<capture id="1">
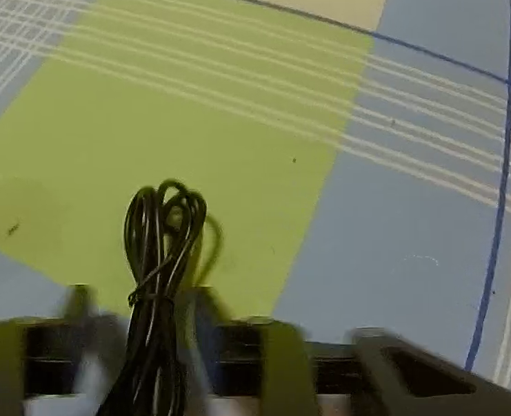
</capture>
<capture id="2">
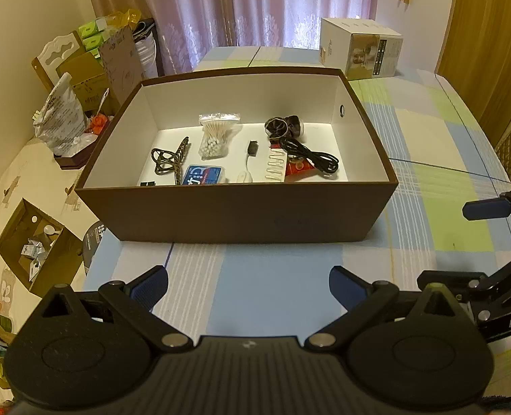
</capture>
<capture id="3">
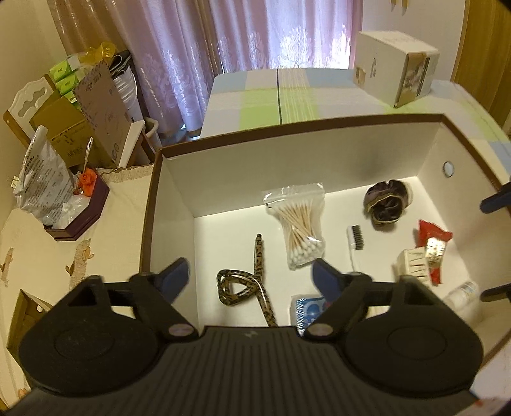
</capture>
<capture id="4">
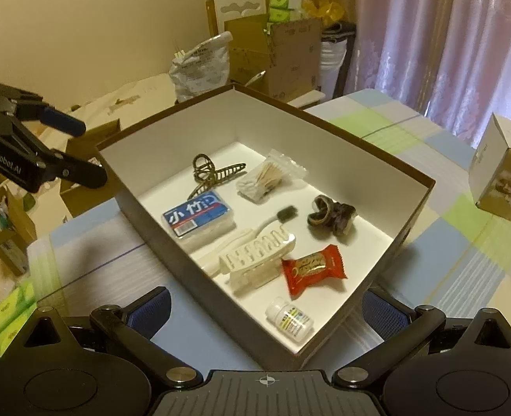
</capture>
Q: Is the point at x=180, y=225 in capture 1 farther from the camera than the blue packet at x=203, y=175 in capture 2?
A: No.
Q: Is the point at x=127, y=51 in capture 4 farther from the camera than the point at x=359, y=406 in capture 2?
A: Yes.
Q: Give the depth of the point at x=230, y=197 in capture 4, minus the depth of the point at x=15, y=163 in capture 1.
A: 23.0 cm.
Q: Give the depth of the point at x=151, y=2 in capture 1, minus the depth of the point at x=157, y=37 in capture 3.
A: -79.9 cm.
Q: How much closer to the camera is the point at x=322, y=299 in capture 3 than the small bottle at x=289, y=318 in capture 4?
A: 7.9 cm.
